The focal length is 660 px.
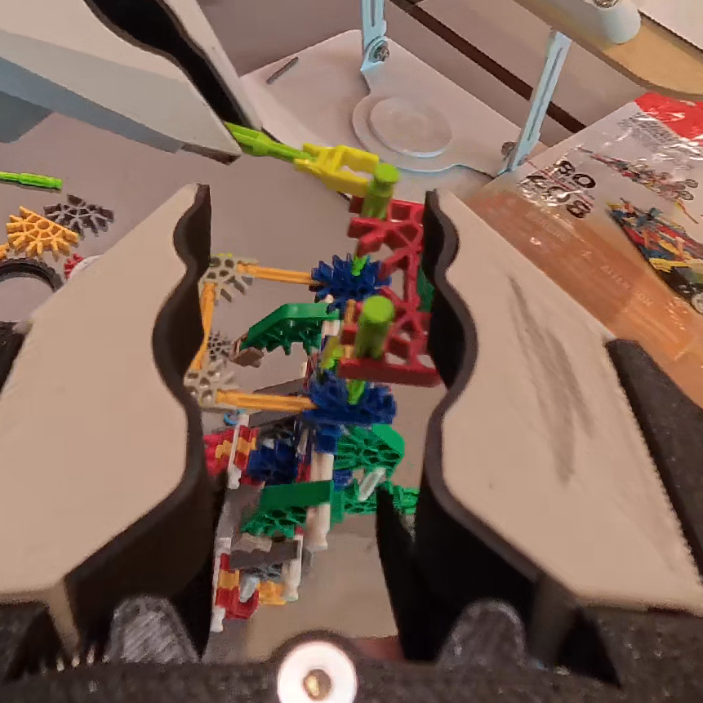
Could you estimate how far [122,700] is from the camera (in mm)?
54

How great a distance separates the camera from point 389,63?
19.59 inches

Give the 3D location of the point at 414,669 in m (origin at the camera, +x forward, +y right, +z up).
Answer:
(0.057, 0.005, -0.024)

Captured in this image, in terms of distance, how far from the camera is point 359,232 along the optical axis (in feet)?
0.502

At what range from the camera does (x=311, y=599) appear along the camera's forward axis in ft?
0.955

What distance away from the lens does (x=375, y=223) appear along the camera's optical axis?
15.0 centimetres

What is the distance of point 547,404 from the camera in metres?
0.085

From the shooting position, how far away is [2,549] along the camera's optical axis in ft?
0.220

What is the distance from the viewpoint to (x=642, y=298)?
0.404 metres

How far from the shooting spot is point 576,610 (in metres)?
0.067

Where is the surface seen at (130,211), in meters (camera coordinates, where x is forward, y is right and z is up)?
(0.373, -0.131, 0.086)
